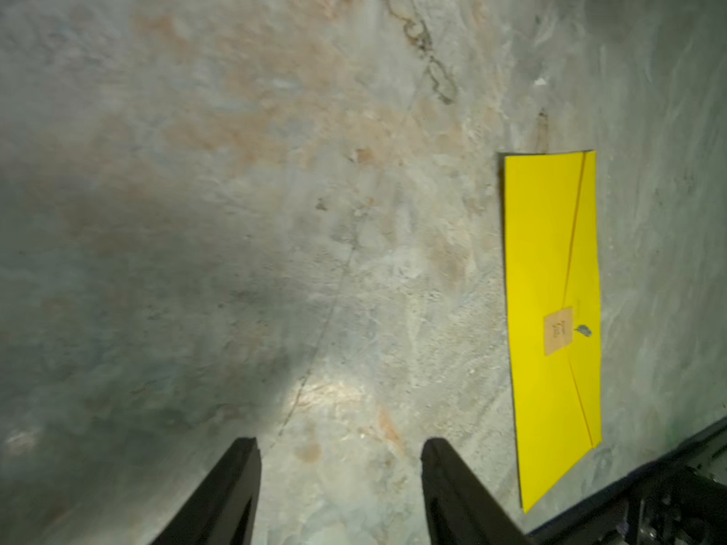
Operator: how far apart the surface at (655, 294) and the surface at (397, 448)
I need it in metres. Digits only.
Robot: 0.312
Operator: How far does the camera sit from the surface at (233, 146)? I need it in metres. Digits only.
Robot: 0.109
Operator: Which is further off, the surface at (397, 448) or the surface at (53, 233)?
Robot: surface at (397, 448)
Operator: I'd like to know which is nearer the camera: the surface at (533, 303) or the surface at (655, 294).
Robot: surface at (533, 303)
